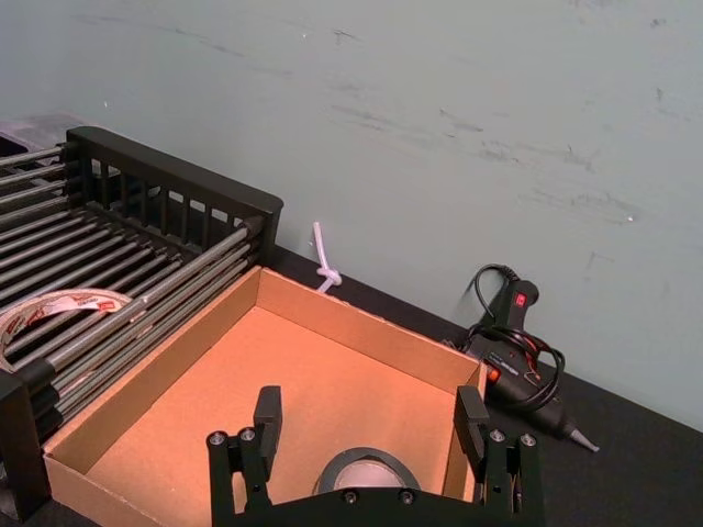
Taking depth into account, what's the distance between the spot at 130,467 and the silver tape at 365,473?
133 mm
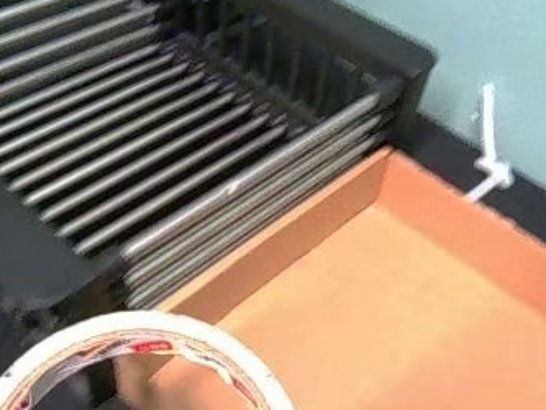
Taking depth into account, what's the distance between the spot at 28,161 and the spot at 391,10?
273 mm
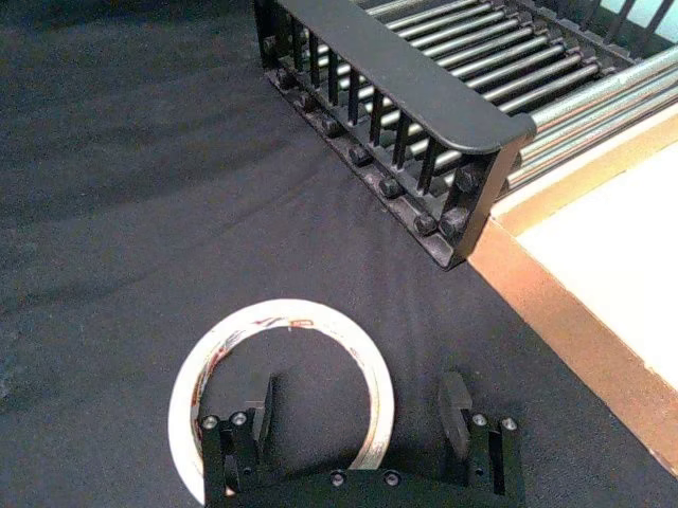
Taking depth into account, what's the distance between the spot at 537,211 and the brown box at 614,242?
51 mm
